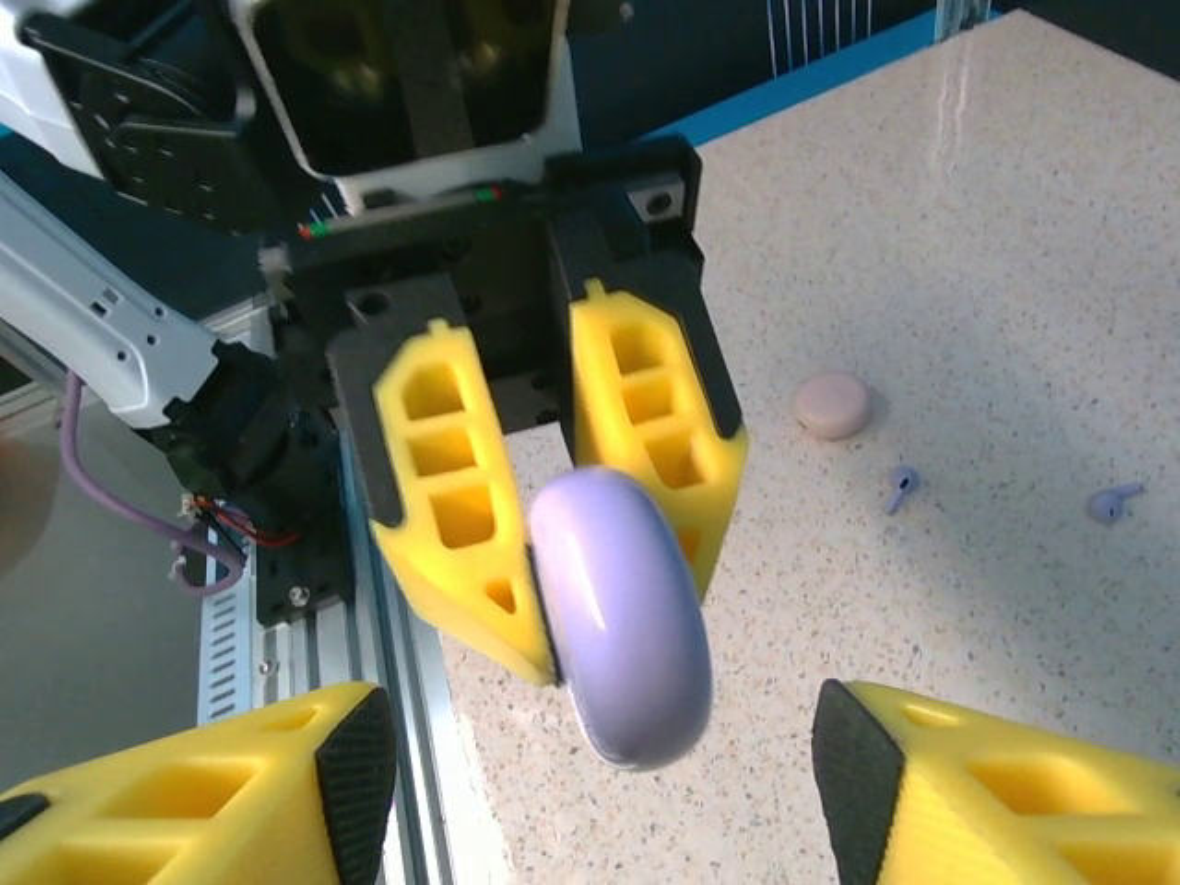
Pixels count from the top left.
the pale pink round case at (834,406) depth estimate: 46.5 centimetres.
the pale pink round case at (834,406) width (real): 4.7 centimetres.
